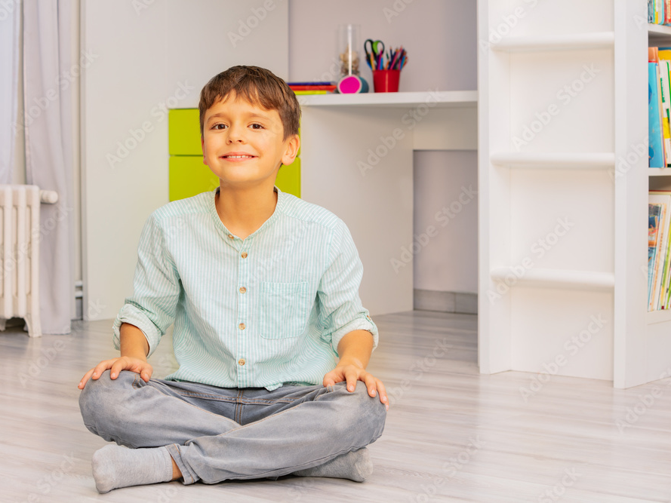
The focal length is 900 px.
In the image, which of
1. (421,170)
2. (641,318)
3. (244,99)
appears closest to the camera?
(244,99)

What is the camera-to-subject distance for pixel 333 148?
118 inches

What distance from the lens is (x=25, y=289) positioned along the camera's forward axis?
272cm

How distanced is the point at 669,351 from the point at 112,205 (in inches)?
72.3

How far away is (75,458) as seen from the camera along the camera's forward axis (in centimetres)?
144

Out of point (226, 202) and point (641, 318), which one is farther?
point (641, 318)

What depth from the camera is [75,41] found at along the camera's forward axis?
2950 millimetres

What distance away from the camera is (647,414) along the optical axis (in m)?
1.74

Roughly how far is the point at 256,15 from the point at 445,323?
1.40 meters

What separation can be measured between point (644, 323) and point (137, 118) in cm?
183

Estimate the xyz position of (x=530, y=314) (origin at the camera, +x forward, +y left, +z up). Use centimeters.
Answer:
(219, -47, -15)

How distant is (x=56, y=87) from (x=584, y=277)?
5.61ft

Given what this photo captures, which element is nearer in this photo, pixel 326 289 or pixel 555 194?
pixel 326 289

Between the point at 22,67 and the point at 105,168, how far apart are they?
1.36 feet

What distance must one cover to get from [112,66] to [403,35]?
103 cm

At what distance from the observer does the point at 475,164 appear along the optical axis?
3128 millimetres

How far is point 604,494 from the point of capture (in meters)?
1.26

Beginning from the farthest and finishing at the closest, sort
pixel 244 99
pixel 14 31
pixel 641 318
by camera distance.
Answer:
pixel 14 31 → pixel 641 318 → pixel 244 99

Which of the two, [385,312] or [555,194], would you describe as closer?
[555,194]

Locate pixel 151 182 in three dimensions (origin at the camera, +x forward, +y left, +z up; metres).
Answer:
(3.12, 0.63, 0.24)

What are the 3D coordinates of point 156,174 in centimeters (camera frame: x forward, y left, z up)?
(313, 62, 27)

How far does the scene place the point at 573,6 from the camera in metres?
2.07

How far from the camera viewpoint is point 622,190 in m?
1.96
